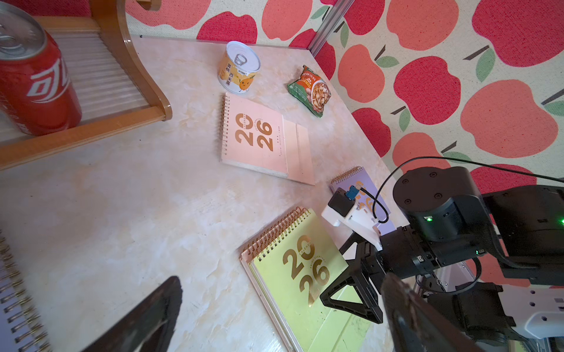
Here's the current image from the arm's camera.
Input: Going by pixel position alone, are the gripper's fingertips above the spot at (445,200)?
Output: no
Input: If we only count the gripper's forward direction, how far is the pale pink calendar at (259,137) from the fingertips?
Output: 32.2 centimetres
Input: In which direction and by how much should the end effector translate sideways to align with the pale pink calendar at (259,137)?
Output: 3.8 centimetres to the left
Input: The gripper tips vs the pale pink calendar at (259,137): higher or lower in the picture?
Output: lower
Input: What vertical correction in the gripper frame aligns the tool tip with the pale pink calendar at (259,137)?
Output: 3.3 centimetres down
